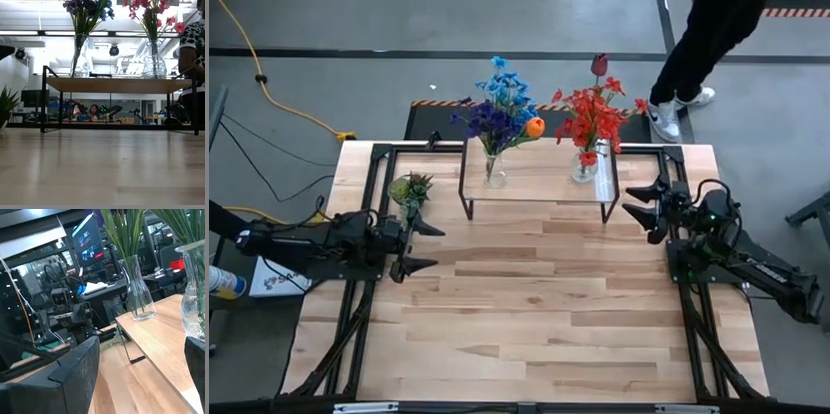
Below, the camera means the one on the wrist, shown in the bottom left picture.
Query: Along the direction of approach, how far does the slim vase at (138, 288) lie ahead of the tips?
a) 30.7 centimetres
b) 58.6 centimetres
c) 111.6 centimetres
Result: a)
